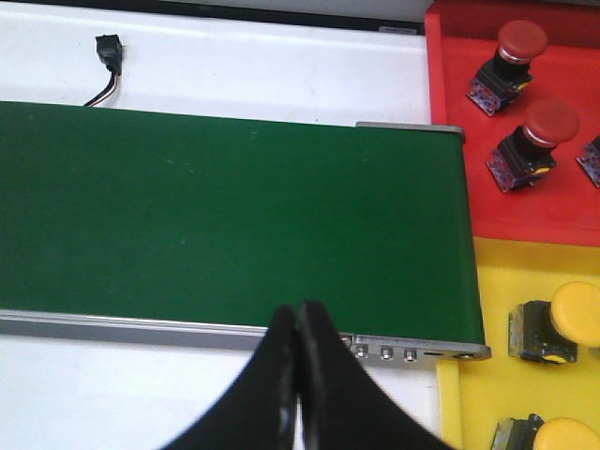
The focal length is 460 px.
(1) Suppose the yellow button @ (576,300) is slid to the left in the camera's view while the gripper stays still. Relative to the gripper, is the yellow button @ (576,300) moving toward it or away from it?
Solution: toward it
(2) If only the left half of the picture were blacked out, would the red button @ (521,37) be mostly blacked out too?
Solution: no
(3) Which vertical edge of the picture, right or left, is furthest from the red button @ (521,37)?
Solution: left
